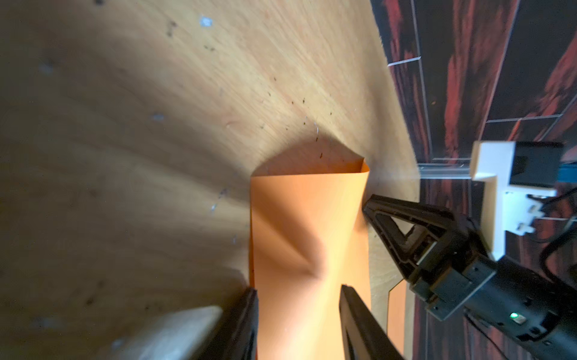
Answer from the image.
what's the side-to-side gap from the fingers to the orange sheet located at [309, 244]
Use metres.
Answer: Right 0.009 m.
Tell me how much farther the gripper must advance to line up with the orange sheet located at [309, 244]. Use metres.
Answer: 0.040 m.
